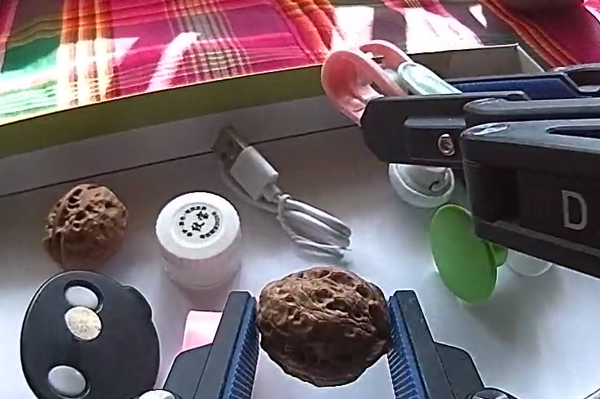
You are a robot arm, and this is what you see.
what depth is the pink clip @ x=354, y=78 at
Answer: The distance from the camera to the pink clip @ x=354, y=78 comes out to 6.0 inches.
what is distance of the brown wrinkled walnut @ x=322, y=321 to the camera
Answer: Judging by eye, the brown wrinkled walnut @ x=322, y=321 is 4.0 inches from the camera.
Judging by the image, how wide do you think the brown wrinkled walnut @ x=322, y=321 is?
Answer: From the image, the width of the brown wrinkled walnut @ x=322, y=321 is estimated at 1.1 inches.
